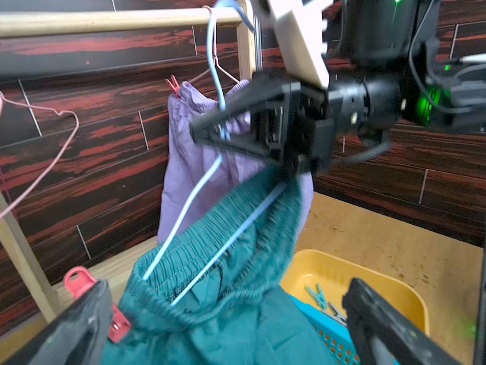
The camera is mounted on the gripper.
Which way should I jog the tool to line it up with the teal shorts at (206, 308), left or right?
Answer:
Left
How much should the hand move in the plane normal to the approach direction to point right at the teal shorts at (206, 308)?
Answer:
1.5 cm left; 11.8 cm down
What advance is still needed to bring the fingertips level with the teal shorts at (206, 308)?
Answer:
6.7 cm
